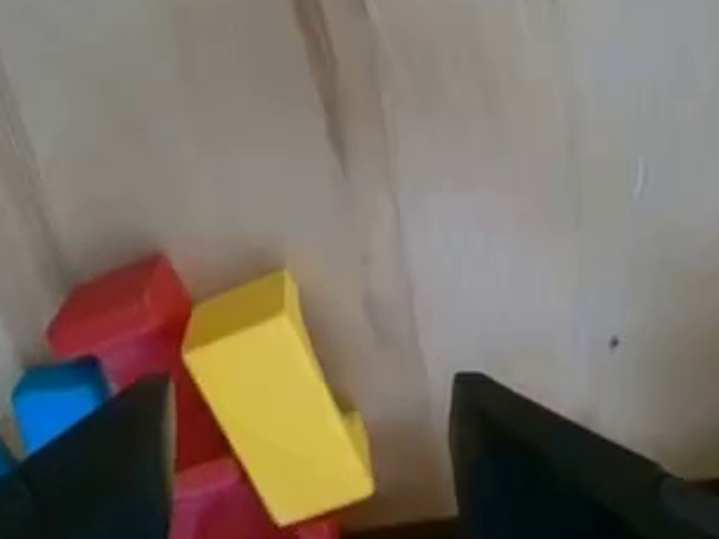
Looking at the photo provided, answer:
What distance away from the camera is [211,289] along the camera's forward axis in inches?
8.32

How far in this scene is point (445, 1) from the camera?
0.188 m

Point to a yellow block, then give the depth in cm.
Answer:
(277, 398), 19.2 cm

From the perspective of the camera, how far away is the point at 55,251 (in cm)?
20.4

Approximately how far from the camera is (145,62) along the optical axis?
0.187 meters

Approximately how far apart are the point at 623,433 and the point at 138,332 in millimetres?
146

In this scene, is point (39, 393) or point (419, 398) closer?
point (39, 393)

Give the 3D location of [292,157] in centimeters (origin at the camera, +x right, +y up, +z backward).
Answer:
(-1.8, 2.9, -19.9)

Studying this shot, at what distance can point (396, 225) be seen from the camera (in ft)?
0.685

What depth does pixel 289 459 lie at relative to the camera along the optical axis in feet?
0.655

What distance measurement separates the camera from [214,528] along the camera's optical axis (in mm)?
226

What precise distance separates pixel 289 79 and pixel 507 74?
0.053 m

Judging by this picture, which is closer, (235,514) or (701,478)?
(235,514)

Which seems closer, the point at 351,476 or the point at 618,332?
the point at 351,476

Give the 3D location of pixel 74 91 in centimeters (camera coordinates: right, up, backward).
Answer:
(-7.3, 4.6, -18.8)

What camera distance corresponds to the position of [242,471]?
0.670ft

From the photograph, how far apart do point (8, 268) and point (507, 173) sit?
0.138m

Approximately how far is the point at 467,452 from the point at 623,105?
127 mm
